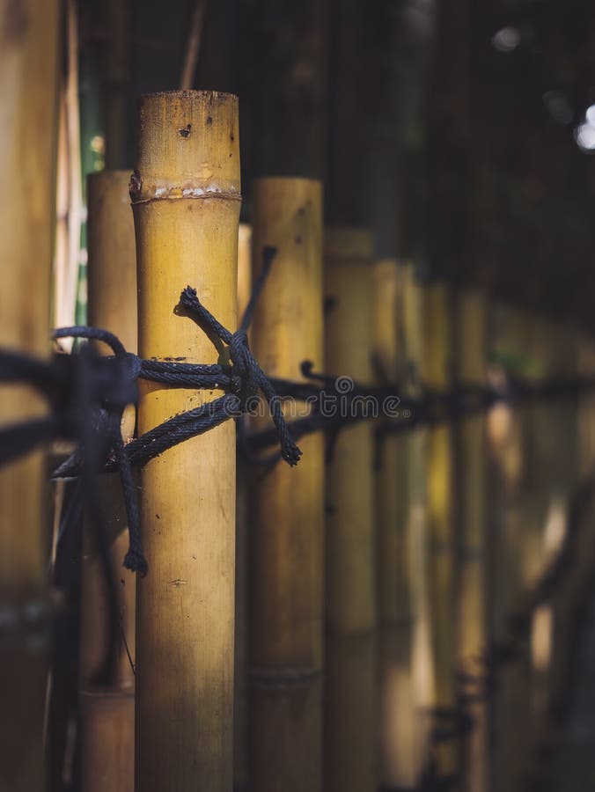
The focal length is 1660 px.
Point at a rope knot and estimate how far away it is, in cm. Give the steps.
Pixel: (244, 368)
Opposite edges: (238, 330), (246, 410)
Span in the image = sqrt((246 - 238)**2 + (410 - 330)**2) = 80 px
Real span ~ 4.5 cm
Distance from the camera = focal length * real span / span in the image = 1660 * 4.5 / 80 = 93.4 cm
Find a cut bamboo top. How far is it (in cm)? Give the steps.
Pixel: (187, 147)
Opposite edges: (163, 199), (213, 91)
Span in the image = sqrt((213 - 163)**2 + (199 - 91)**2) = 119 px
Real span ~ 6.6 cm
Distance from the camera = focal length * real span / span in the image = 1660 * 6.6 / 119 = 92.1 cm
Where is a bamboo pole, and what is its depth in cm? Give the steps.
Pixel: (394, 545)
Opposite edges: (390, 259), (394, 787)
Span in the image = sqrt((394 - 390)**2 + (787 - 259)**2) = 528 px
Real span ~ 47.6 cm
Distance from the camera = focal length * real span / span in the image = 1660 * 47.6 / 528 = 149.7 cm
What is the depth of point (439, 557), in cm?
178.2
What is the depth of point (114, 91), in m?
1.45
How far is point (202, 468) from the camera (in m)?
0.93
